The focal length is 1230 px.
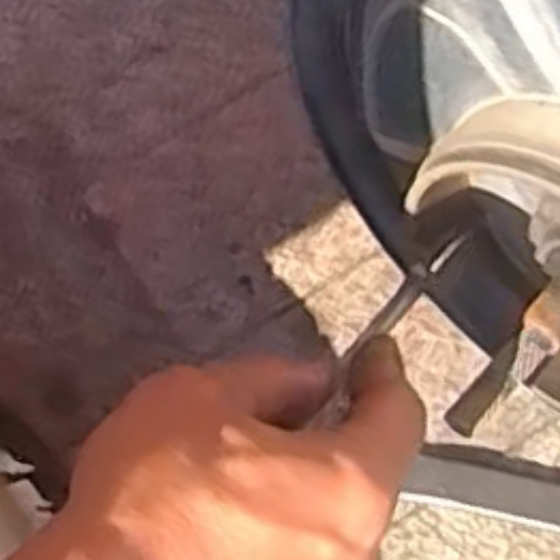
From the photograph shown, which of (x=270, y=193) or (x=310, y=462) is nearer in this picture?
(x=310, y=462)

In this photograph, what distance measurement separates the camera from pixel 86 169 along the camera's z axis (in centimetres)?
55.7

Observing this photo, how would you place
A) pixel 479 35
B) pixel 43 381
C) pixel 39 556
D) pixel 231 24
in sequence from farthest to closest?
pixel 231 24, pixel 43 381, pixel 479 35, pixel 39 556

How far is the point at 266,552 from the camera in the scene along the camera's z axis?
0.966 feet

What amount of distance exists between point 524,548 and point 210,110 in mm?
240

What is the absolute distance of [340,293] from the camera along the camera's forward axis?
1.761 ft

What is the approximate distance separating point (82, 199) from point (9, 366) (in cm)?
8.5

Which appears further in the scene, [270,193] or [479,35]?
[270,193]

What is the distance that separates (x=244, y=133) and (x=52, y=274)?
0.360 ft

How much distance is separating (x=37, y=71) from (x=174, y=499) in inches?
13.49

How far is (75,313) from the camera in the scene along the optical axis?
52.9 cm

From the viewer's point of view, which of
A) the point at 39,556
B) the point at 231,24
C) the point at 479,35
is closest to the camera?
the point at 39,556

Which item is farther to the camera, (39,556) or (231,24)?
(231,24)

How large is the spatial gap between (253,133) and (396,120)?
15.0 cm

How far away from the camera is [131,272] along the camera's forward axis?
1.757ft

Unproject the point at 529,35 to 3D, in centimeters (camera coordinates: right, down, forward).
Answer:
(6.8, -6.7, 34.9)

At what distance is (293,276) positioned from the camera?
53.6 centimetres

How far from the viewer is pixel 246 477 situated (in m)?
0.30

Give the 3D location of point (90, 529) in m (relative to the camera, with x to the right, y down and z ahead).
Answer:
(-0.044, 0.057, 0.277)

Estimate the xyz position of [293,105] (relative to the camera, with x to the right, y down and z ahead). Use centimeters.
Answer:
(0.6, -8.0, 57.3)

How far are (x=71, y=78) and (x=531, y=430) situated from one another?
265 millimetres

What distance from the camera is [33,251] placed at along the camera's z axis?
0.54 metres

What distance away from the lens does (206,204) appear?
549 mm
